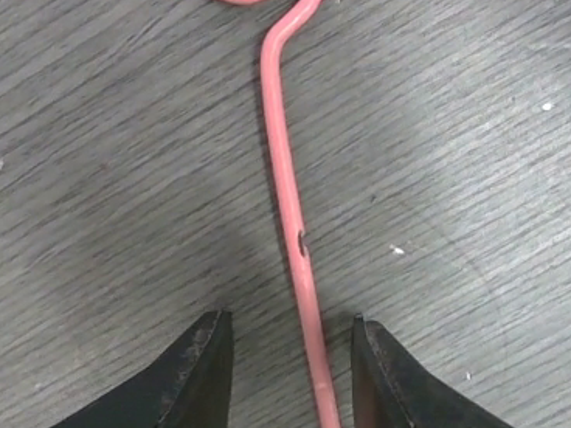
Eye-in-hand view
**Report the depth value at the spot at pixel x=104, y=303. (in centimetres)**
15.0 cm

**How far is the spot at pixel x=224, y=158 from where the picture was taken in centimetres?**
14.6 cm

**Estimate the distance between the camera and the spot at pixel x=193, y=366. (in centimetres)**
10.6 cm

